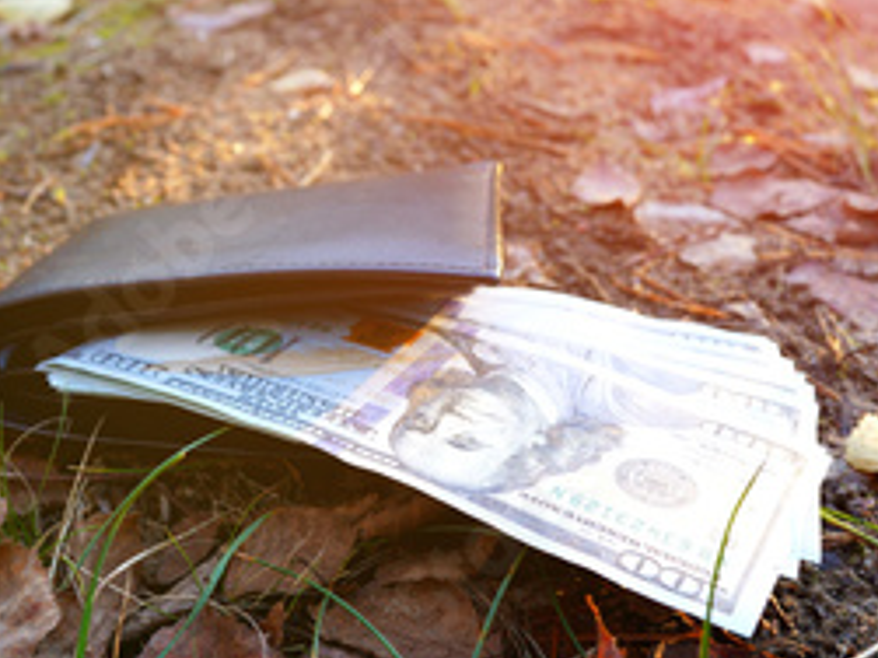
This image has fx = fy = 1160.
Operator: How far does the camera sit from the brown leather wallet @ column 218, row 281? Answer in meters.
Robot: 0.209 m, roughly.
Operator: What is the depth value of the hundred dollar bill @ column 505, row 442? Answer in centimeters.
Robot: Maybe 20.0 cm.
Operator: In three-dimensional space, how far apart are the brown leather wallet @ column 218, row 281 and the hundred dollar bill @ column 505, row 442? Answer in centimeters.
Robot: Around 5.7 cm, point to point.
